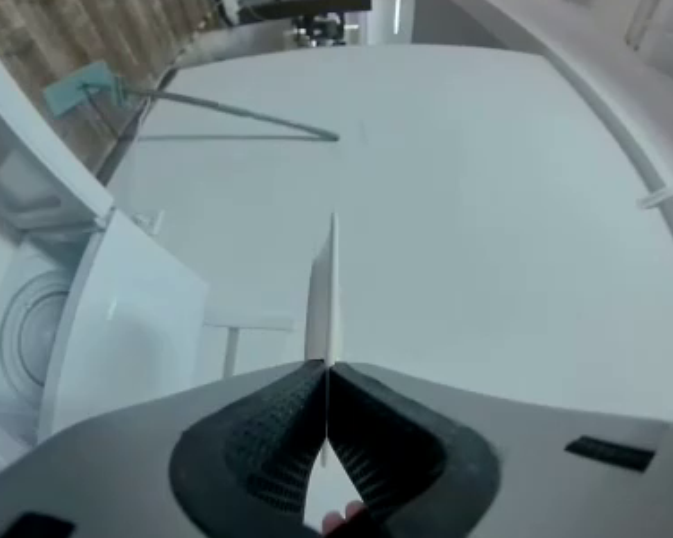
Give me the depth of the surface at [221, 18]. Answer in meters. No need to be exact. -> It's about 1.48 m away.
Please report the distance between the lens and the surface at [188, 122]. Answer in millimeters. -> I'd estimate 859 mm.
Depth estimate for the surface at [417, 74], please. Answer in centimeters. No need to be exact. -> That's 94 cm.
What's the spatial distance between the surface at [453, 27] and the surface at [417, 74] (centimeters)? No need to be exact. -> Roughly 160 cm in a straight line.
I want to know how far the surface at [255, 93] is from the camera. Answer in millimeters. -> Estimated at 911 mm.
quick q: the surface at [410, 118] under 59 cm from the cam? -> No
